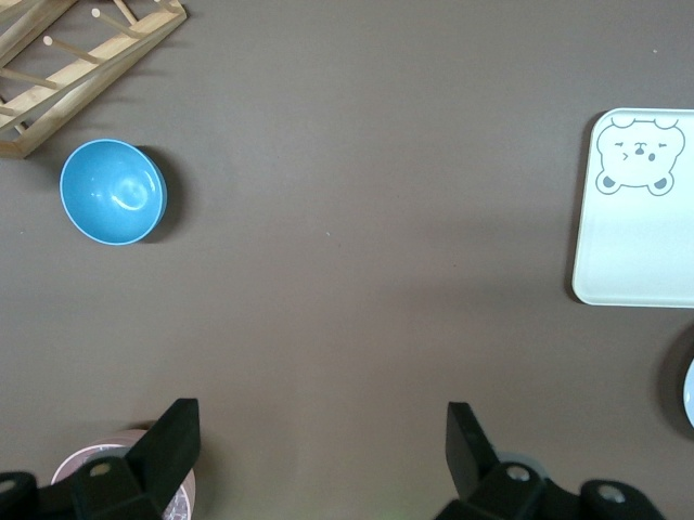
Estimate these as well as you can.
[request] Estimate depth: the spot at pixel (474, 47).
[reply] roughly 21.4 in
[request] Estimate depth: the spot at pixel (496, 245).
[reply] roughly 23.2 in
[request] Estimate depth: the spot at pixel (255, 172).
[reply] roughly 22.8 in
